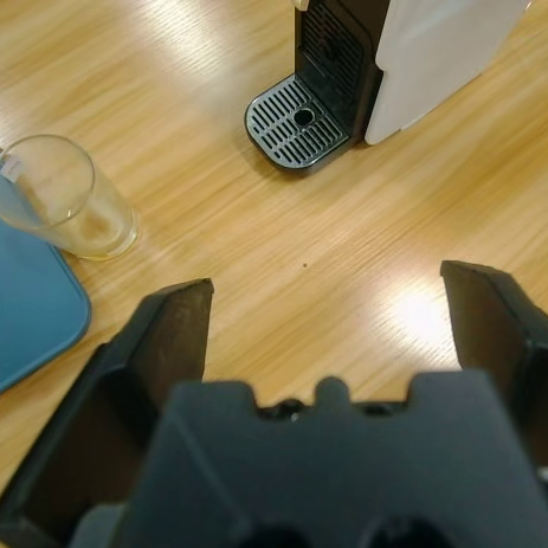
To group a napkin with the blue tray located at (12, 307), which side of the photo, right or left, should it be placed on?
Left
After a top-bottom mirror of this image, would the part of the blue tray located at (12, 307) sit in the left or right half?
Left
